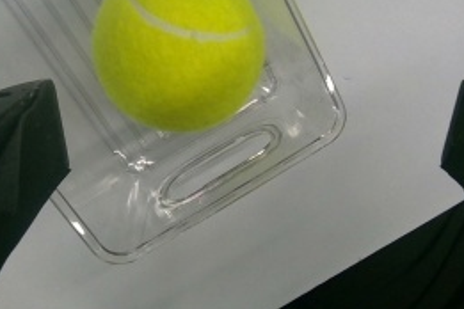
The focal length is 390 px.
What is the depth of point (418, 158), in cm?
23.4
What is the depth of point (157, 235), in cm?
21.4
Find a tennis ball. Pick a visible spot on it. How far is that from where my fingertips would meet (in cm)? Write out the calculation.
Where the fingertips would meet: at (255, 100), depth ≈ 10.8 cm
Tennis ball: at (178, 32), depth ≈ 12.3 cm
Forward = object depth - fingertip depth = 12.3 - 10.8 = 1.5 cm
Right of the fingertips ≈ -2.4 cm
Down from the fingertips ≈ -2.2 cm
Straight-line distance = √(forward² + right² + down²) = √(1.5² + (-2.4)² + (-2.2)²) = 3.6 cm
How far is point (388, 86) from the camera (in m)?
0.218
